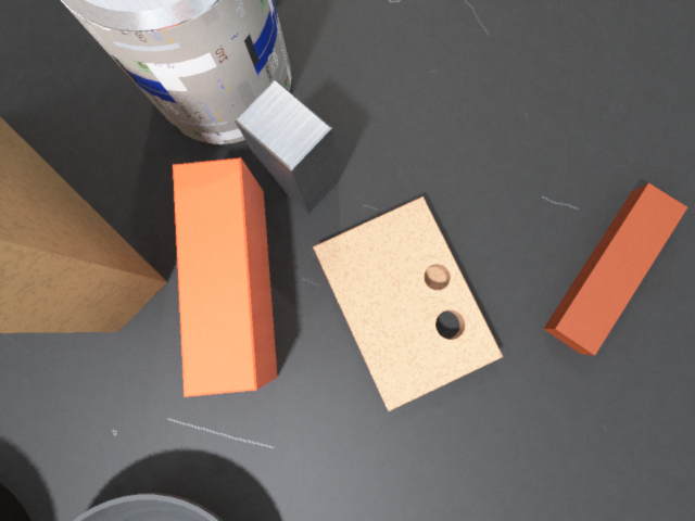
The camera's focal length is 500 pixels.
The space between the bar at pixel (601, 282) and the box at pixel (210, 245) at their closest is 13.7 centimetres.
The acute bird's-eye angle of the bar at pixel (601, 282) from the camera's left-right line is 55°.
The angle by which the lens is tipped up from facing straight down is 8°.
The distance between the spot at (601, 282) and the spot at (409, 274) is 9.2 centimetres.
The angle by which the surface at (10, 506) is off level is 90°.
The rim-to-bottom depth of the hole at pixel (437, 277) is 1.1 centimetres.
